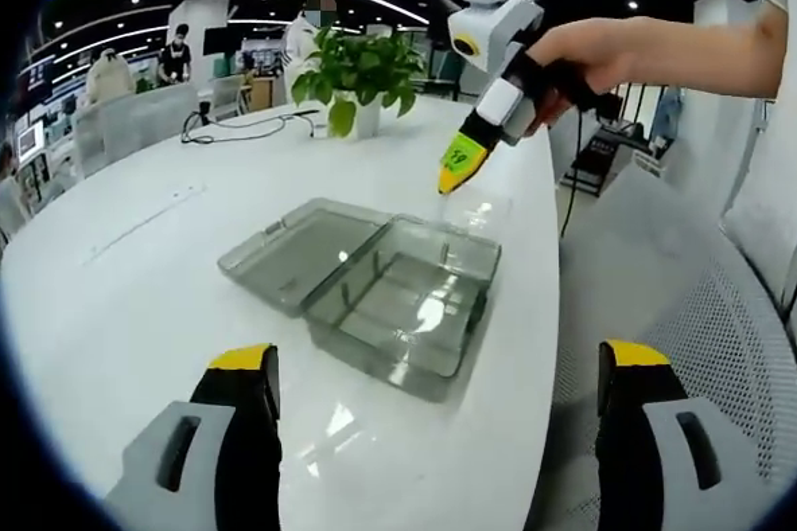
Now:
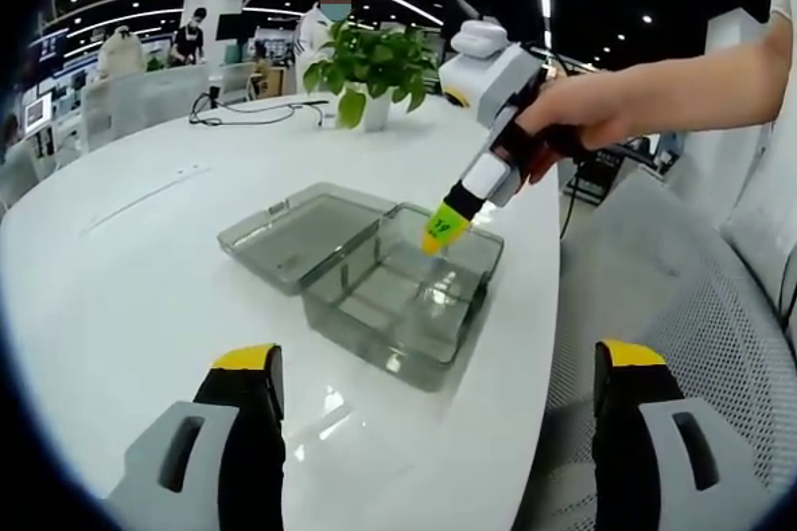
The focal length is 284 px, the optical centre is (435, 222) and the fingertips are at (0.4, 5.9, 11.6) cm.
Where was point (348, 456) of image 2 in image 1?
[359, 470]
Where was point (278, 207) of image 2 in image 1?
[274, 227]
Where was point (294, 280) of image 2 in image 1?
[296, 302]
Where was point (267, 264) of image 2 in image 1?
[268, 287]
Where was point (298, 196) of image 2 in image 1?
[294, 214]
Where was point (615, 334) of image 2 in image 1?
[618, 332]
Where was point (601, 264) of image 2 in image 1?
[601, 258]
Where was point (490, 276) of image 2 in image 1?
[489, 284]
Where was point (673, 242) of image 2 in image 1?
[673, 232]
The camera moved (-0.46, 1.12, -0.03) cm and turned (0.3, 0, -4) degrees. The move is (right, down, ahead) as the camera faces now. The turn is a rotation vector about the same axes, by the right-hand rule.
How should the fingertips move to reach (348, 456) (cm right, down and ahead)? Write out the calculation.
In image 1: (359, 470)
Lens distortion: too large to triangulate
Depth by eye ≈ 11.7 cm
Right of the camera ≈ -5.1 cm
Down from the camera ≈ 13.7 cm
From the fingertips = (right, down, depth) - fingertips = (-5.1, 13.7, 11.7) - (0.4, 5.9, 11.6) = (-5.5, 7.8, 0.1) cm
Between the fingers? no
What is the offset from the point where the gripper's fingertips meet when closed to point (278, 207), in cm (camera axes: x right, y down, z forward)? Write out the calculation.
In image 1: (274, 227)
Lens distortion: too large to triangulate
Depth by eye ≈ 27.1 cm
Right of the camera ≈ -16.9 cm
Down from the camera ≈ -1.6 cm
From the fingertips = (right, down, depth) - fingertips = (-16.9, -1.6, 27.1) - (0.4, 5.9, 11.6) = (-17.3, -7.5, 15.5) cm
Between the fingers? no
